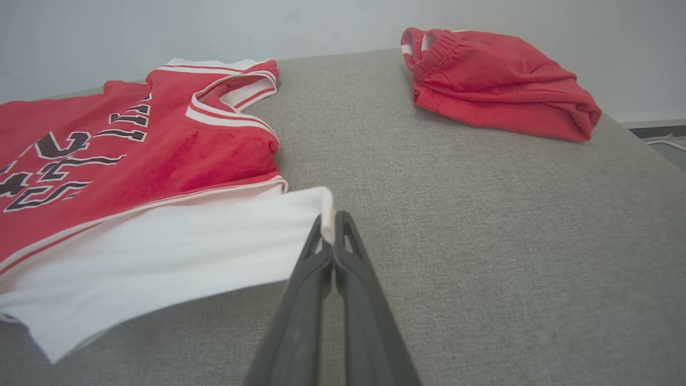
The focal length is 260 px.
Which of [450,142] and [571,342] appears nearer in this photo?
[571,342]

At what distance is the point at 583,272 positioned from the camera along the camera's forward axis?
13.7cm

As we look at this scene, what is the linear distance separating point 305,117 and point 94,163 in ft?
0.584

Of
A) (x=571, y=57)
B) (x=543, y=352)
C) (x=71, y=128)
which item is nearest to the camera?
(x=543, y=352)

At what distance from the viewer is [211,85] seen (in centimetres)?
25.6

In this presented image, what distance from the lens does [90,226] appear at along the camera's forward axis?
0.493 ft

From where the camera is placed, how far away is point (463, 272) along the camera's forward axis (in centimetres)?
14.1

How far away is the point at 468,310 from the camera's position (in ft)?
0.425

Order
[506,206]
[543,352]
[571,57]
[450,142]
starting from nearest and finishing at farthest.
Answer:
1. [543,352]
2. [506,206]
3. [450,142]
4. [571,57]

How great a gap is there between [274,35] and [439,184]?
512 millimetres

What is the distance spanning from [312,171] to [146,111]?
0.190m

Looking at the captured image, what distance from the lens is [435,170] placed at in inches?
7.33

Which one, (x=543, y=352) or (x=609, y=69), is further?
(x=609, y=69)

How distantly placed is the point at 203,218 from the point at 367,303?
0.122m

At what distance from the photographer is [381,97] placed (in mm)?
255

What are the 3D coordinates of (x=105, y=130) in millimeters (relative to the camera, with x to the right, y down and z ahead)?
(-220, -78, 235)

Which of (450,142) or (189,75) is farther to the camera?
(189,75)

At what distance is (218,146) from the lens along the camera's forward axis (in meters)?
0.188

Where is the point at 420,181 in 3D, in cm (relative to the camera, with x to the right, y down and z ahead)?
(5.4, -2.2, 18.1)

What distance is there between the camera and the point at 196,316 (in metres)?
0.137

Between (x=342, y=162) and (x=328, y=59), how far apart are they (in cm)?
22.6

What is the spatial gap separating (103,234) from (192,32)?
1.749 ft

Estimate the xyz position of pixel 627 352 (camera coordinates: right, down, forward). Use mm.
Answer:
(133, 65, 112)
